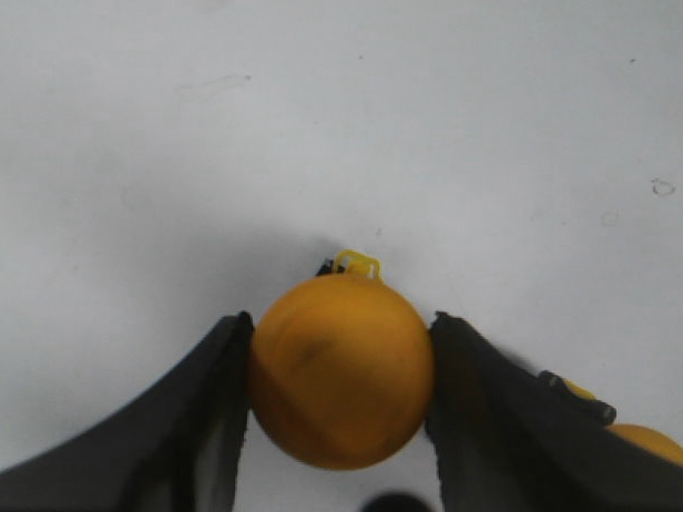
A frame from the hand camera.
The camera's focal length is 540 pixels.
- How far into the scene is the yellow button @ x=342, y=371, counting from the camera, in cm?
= 11.2
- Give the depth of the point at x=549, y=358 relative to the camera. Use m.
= 0.195
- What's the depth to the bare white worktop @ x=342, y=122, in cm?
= 18.6
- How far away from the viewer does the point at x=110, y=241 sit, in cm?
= 17.7
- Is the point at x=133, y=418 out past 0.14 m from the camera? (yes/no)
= no
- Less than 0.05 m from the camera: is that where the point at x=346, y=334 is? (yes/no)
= no
